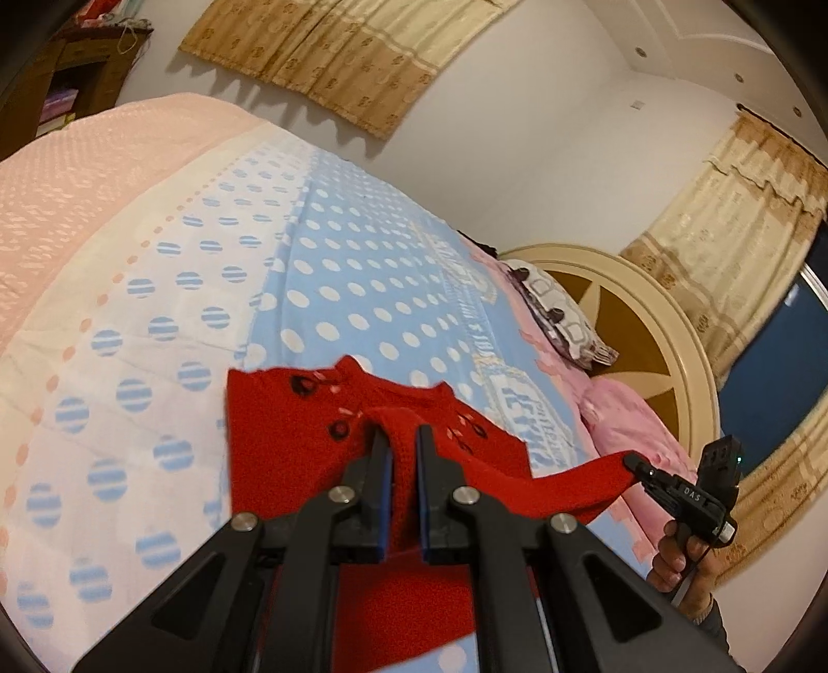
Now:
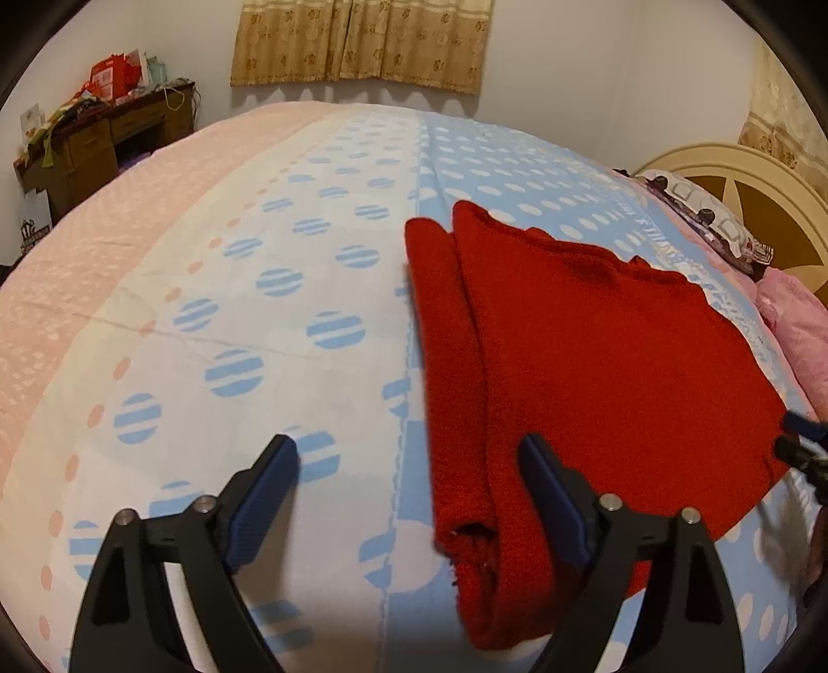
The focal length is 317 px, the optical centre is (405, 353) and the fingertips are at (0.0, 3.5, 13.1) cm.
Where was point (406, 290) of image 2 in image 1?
[224, 423]
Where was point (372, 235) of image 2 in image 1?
[209, 351]
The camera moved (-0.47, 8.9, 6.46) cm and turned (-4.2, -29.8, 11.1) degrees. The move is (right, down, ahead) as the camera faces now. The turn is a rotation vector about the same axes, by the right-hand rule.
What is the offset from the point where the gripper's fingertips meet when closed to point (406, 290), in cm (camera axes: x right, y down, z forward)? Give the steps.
Match in image 1: (224, 423)
Lens distortion: too large to triangulate
Depth ≈ 19.5 cm
Right of the camera = (x − centre x) × depth ÷ focal length = (406 − 405) × 19.5 ÷ 317 = 0.1 cm
Down from the camera = (y − centre y) × depth ÷ focal length = (290 − 353) × 19.5 ÷ 317 = -3.9 cm
Offset = (right, down, depth) − fingertips = (0.1, -3.9, 19.5) − (0.0, 3.5, 13.1) = (0.1, -7.4, 6.4) cm
Between the fingers? no
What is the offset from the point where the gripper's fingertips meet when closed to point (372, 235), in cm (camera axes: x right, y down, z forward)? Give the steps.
Match in image 1: (209, 351)
Lens distortion: too large to triangulate
Depth ≈ 23.3 cm
Right of the camera ≈ -2.5 cm
Down from the camera ≈ -9.1 cm
Offset = (right, down, depth) − fingertips = (-2.5, -9.1, 23.3) − (0.0, 3.5, 13.1) = (-2.5, -12.6, 10.2) cm
Between the fingers? no
